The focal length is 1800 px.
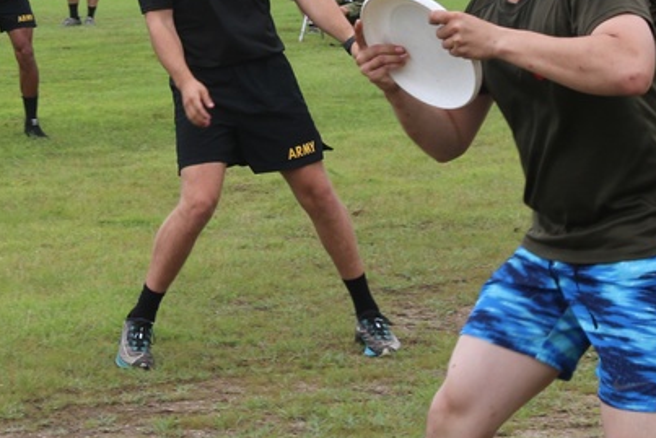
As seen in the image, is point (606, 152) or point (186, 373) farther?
point (186, 373)

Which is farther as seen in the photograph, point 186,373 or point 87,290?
point 87,290

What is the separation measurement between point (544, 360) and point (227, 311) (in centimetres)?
416

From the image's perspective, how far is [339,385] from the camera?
22.9 ft

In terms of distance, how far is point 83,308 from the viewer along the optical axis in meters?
8.29

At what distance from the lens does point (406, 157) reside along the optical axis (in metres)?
12.4

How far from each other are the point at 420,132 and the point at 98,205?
671cm

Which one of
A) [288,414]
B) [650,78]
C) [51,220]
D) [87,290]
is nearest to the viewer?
[650,78]

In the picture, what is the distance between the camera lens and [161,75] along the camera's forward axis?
17344 millimetres

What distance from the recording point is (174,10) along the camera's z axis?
24.3 ft

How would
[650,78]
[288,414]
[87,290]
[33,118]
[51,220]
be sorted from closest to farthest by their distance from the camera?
[650,78] → [288,414] → [87,290] → [51,220] → [33,118]

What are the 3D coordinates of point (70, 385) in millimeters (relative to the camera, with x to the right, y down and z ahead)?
(-1006, 650, 7050)

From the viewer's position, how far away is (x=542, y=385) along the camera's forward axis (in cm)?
426

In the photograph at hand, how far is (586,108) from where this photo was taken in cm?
413

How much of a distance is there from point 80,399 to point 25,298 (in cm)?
174

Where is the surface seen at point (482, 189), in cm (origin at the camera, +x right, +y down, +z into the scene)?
(95, -18, 1107)

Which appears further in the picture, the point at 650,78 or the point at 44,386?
the point at 44,386

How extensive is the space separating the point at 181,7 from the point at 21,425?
190 cm

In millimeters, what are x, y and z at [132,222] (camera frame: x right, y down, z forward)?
(-1133, 19, 10437)

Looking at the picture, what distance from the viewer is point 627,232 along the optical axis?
4.14 meters

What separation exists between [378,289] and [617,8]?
15.7 feet

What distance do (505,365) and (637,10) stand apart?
0.88 m

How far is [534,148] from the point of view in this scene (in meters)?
4.24
